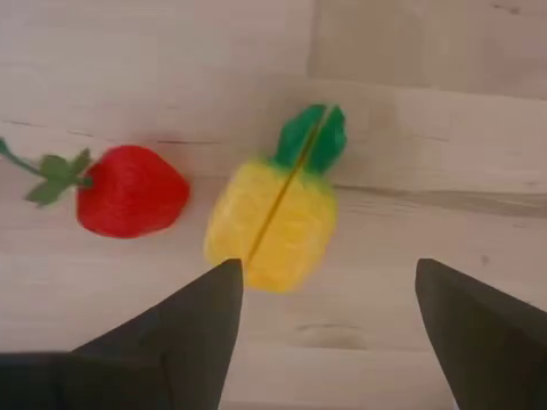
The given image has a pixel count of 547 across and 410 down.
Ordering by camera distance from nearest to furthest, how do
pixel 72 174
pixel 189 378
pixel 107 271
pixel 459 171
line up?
pixel 189 378 < pixel 72 174 < pixel 459 171 < pixel 107 271

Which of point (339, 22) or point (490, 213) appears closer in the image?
point (339, 22)

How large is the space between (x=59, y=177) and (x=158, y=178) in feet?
0.111

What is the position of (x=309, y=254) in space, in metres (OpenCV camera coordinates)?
(0.014, 0.019, 0.140)

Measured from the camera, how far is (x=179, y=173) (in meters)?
0.174

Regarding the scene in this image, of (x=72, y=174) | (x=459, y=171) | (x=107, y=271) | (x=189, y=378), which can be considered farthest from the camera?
(x=107, y=271)

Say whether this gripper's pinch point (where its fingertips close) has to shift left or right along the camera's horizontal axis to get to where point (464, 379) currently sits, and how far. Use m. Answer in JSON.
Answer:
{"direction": "right", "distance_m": 0.024}

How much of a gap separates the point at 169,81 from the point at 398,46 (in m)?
0.101

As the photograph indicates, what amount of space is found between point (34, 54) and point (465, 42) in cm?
18.5

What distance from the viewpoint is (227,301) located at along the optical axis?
0.088 meters

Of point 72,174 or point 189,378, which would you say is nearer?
point 189,378

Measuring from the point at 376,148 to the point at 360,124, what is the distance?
0.53 inches

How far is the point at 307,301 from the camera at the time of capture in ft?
0.637

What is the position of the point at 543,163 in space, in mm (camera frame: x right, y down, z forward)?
(131, -20, 168)

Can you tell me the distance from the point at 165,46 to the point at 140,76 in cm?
1.7

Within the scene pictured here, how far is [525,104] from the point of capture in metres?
0.161

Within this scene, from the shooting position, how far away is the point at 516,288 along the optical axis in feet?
0.619

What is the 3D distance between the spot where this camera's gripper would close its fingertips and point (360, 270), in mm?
85

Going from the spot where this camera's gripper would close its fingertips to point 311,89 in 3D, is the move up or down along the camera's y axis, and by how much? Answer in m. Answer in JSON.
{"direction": "up", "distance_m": 0.070}

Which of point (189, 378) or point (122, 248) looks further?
point (122, 248)

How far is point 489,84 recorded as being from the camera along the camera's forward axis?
6.26 inches

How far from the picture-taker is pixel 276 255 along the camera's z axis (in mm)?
137

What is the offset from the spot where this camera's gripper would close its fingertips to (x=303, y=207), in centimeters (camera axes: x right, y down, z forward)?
(-0.7, -1.8, 2.9)

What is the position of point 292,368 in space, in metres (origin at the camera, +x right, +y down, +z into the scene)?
(0.011, 0.093, 0.208)

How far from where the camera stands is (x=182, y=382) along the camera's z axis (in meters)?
0.064

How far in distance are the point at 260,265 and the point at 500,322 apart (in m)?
0.086

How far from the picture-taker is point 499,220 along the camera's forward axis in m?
0.177
